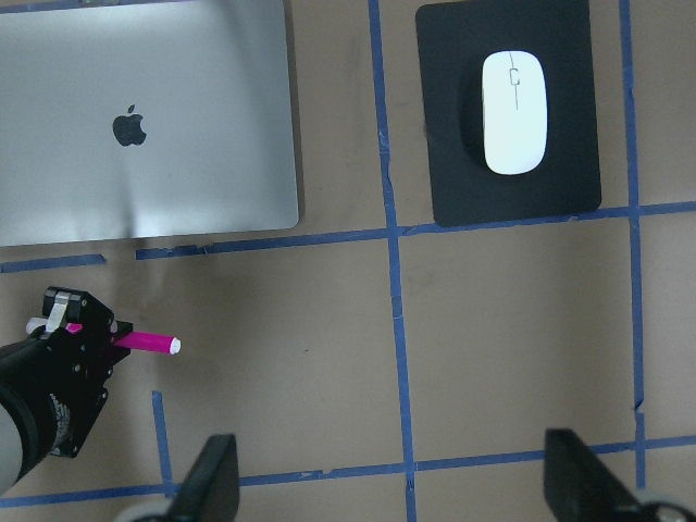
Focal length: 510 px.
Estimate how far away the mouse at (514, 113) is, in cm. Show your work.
Actual size: about 11.2 cm
Endpoints: (514, 50), (514, 174)
Apparent size = 174 - 50 = 124 px
Distance from the camera = focal length * actual size / apparent size = 510 * 11.2 / 124 = 46.1 cm
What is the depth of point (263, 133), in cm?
47.6
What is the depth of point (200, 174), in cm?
47.9
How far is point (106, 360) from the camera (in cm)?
38.7
